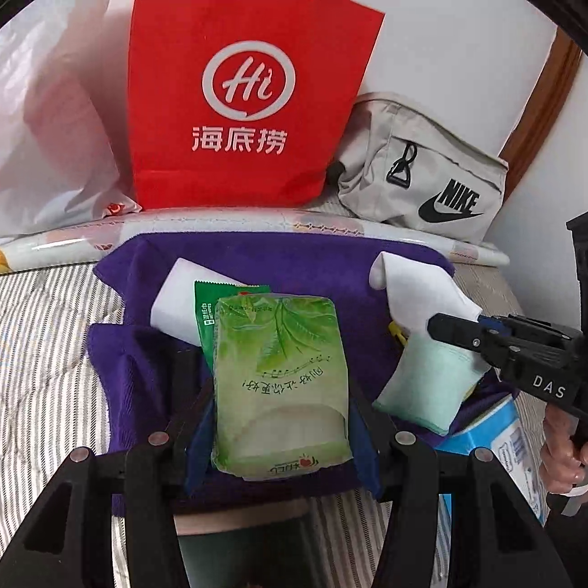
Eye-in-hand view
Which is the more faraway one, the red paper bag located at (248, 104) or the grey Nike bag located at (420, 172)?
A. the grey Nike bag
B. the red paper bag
A. the grey Nike bag
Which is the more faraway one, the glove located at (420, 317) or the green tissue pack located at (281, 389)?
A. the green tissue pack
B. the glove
B. the glove
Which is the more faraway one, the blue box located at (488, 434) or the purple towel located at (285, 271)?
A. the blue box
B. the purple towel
B. the purple towel
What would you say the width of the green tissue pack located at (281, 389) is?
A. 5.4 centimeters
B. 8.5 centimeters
A. 5.4 centimeters
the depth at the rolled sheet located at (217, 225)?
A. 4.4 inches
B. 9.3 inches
B. 9.3 inches
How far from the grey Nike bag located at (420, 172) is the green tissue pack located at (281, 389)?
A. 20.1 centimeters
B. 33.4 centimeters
B. 33.4 centimeters
